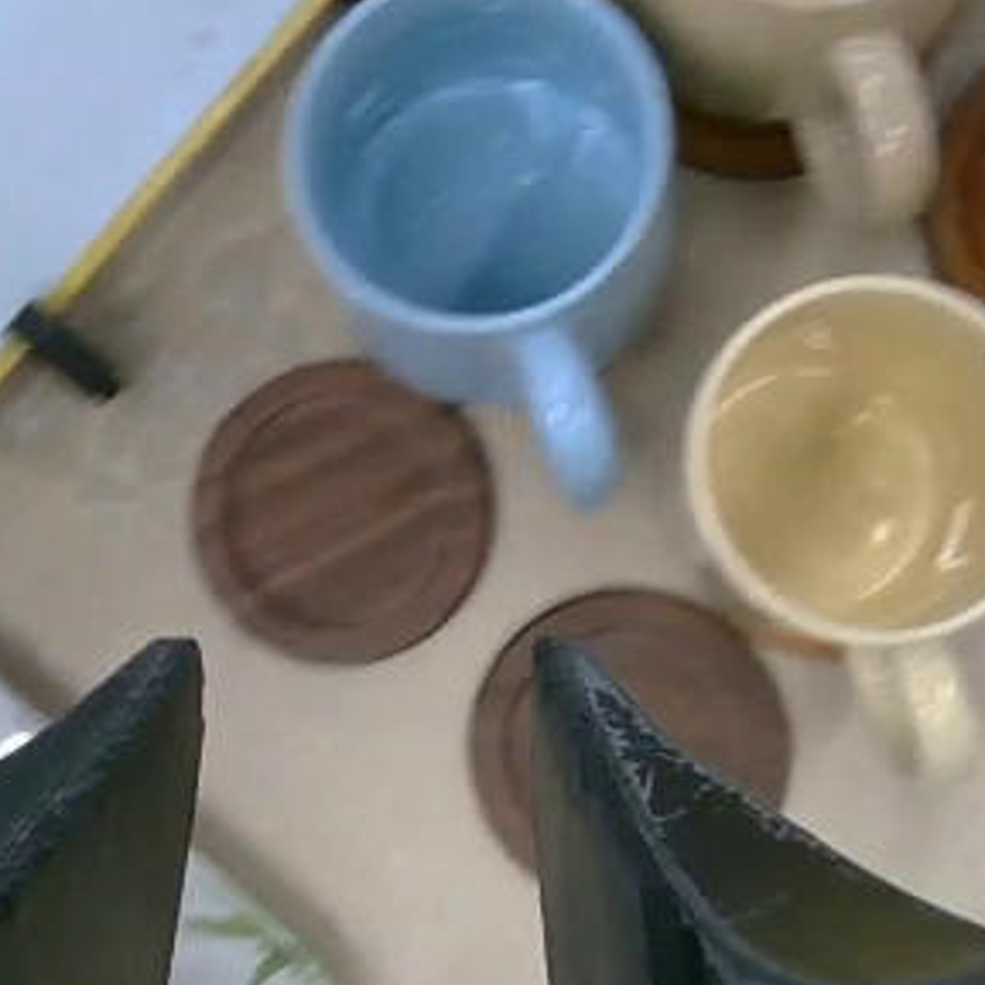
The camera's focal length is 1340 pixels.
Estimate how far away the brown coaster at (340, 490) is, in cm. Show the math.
Physical span ≈ 9.0 cm
Opposite edges: (208, 441), (471, 588)
Span in the image = √((471 - 208)² + (588 - 441)²) = 301 px
Distance = focal length · physical span / span in the image = 1340 · 9.0 / 301 = 40.1 cm
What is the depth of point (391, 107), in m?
0.375
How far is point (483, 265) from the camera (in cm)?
39.5
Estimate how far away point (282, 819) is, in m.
0.391
